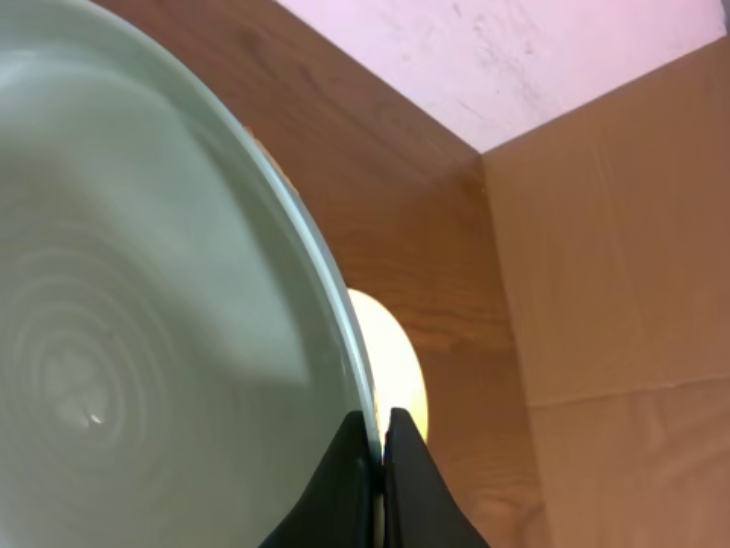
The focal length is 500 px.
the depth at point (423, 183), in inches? 25.6 inches.
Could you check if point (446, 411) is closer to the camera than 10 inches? No.
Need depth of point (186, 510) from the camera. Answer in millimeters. 127 millimeters.
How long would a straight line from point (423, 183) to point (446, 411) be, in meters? 0.293 meters.
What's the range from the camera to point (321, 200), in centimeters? 48.4 centimeters.
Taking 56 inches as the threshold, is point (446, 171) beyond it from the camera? No.
